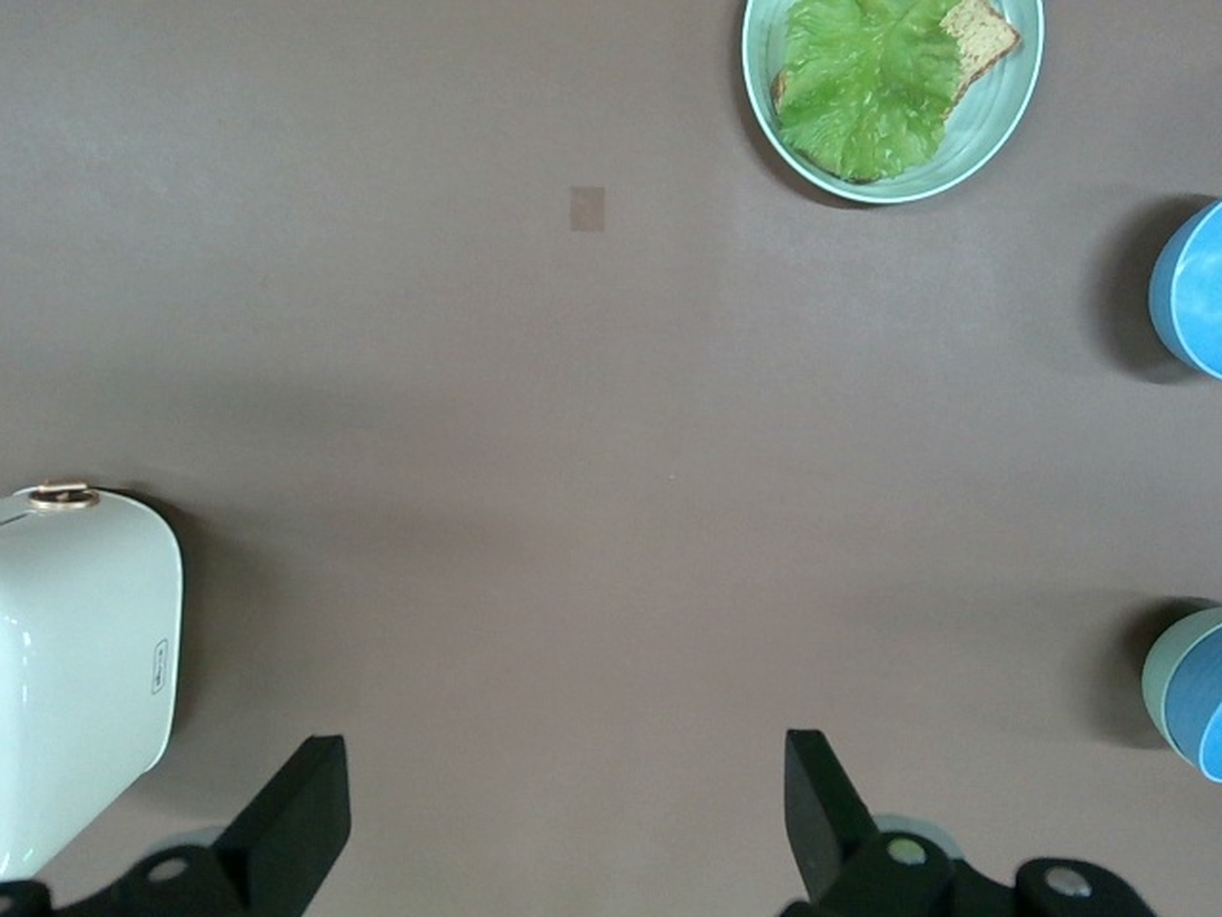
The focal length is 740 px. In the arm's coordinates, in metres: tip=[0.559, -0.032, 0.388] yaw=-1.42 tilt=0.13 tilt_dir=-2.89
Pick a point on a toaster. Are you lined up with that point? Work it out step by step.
Toaster: pixel (90, 562)
Going straight down, the gripper lands at: (596, 435)
Offset right in the picture: about -0.319 m
Offset up in the picture: about -0.059 m
Picture right, in the arm's axes = (cos(yaw), sin(yaw)) = (cos(-1.42), sin(-1.42)) = (0.150, -0.989)
Picture up, in the arm's axes = (-sin(yaw), cos(yaw)) = (0.989, 0.150)
Move = offset right * picture right + offset up * picture up = -0.319 * (0.150, -0.989) + (-0.059) * (0.989, 0.150) = (-0.106, 0.307) m
New position = tip + move = (0.559, -0.032) + (-0.106, 0.307) = (0.453, 0.275) m
Distance to move = sqrt((-0.106)^2 + 0.307^2) = 0.325 m
Lined up (within 0.02 m)? 0.325 >= 0.02, so no
